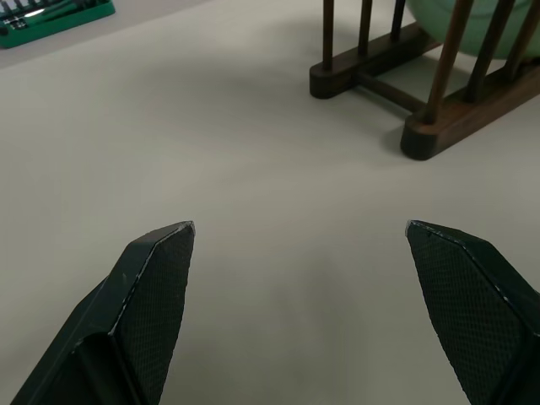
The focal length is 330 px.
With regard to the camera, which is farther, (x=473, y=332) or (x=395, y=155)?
(x=395, y=155)

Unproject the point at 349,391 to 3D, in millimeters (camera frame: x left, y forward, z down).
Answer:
(-24, 100, 57)

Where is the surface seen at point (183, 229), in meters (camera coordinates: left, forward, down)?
(0.024, 0.092, 0.007)

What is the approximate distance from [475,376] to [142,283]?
7.2 cm

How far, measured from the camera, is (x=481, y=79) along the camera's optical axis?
0.199 meters

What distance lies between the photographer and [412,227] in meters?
0.099

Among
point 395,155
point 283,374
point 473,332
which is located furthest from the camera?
point 395,155

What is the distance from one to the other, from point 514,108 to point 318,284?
0.663 feet

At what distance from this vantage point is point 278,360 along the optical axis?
0.112m

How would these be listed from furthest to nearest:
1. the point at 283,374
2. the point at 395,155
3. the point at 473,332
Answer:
the point at 395,155, the point at 283,374, the point at 473,332

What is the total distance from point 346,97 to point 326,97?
16 millimetres

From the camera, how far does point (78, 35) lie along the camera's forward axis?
416mm

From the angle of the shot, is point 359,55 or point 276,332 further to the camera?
point 359,55

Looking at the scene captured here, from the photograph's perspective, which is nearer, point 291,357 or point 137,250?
point 137,250

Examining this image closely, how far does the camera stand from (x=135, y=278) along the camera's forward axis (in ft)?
0.214

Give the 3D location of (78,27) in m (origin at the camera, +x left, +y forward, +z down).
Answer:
(0.257, 0.439, -0.237)

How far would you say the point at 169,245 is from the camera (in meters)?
0.081

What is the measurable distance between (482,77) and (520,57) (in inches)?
1.47

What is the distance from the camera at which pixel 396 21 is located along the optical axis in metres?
0.269

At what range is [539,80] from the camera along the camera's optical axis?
227mm

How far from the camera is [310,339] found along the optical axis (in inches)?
4.69

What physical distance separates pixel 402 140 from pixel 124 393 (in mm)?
196

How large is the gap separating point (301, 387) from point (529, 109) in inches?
9.56
